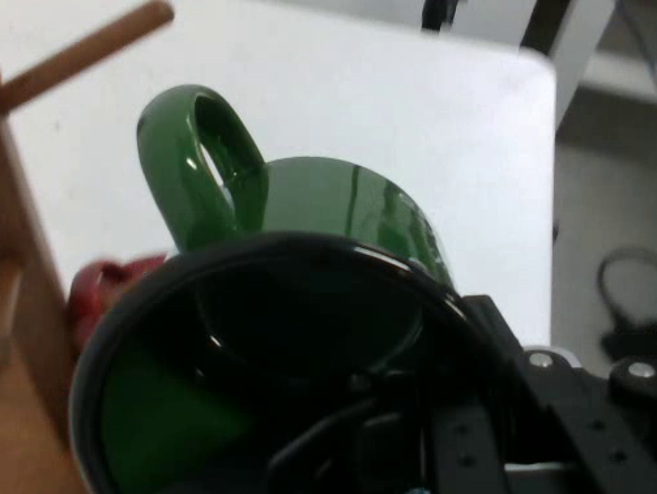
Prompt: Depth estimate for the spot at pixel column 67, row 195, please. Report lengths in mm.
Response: 565

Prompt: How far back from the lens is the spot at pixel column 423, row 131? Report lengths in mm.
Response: 640

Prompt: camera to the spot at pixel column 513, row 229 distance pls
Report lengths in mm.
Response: 587

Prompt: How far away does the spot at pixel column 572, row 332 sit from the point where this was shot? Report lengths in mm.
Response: 1186

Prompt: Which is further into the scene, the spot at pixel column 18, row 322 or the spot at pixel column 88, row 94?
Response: spot at pixel column 88, row 94

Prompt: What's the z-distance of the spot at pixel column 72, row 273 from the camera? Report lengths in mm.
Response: 527

